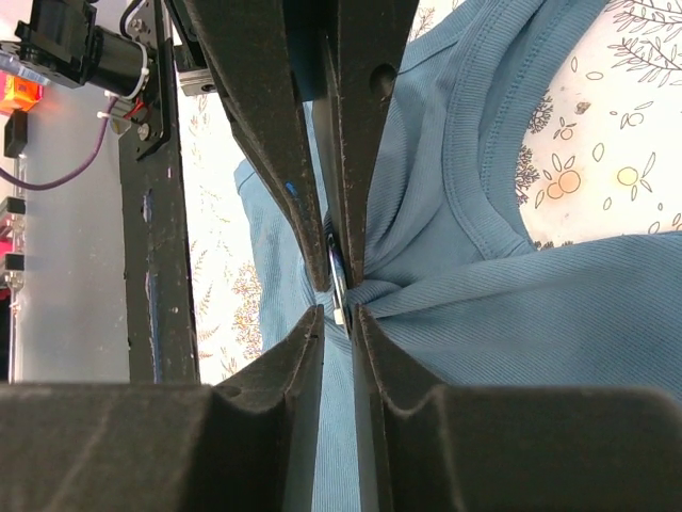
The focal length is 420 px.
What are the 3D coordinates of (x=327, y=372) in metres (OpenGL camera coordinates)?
(-0.009, -0.075, -0.282)

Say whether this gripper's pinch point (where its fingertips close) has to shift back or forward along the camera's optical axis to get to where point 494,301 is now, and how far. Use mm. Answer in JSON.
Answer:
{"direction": "forward", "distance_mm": 66}

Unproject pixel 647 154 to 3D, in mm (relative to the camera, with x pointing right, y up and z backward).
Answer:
(138, 48, -187)

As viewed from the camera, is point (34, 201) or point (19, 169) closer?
point (34, 201)

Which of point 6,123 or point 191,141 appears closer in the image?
point 191,141

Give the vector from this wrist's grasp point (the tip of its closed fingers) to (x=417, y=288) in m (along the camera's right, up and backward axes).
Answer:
(0.042, 0.004, -0.077)

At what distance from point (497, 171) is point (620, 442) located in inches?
8.30

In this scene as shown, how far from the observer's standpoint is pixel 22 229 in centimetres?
75.9

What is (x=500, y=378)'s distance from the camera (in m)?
0.21

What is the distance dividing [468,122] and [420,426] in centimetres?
21.2

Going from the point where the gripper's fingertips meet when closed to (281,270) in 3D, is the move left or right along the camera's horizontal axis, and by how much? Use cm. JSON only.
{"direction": "left", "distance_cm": 4.4}

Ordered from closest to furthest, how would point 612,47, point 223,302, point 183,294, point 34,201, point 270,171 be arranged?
1. point 270,171
2. point 612,47
3. point 223,302
4. point 183,294
5. point 34,201

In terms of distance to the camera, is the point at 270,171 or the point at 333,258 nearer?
the point at 270,171

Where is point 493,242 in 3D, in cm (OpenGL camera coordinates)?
(8.0, 0.9, -21.9)

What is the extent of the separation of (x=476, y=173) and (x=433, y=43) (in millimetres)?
87

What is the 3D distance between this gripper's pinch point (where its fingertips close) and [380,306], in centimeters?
9.0

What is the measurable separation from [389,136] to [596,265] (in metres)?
0.13

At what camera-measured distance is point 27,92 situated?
0.77 meters

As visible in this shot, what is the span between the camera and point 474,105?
222 millimetres

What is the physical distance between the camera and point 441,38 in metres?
0.24

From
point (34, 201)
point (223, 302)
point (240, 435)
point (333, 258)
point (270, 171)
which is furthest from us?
point (34, 201)

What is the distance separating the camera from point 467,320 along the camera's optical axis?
0.733ft

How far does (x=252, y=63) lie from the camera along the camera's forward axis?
0.10m

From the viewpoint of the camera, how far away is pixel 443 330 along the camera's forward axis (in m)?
0.23

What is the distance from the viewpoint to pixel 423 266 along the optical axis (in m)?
0.24

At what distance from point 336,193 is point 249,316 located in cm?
22.7

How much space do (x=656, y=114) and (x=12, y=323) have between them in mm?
942
